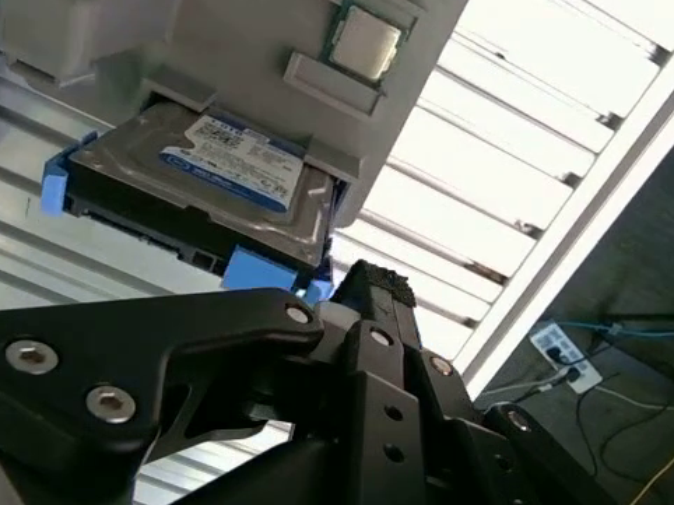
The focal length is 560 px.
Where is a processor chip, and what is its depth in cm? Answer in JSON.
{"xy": [367, 41], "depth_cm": 29.9}
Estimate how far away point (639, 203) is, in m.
1.194
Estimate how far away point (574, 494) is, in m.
0.099
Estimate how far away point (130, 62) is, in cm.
32.0
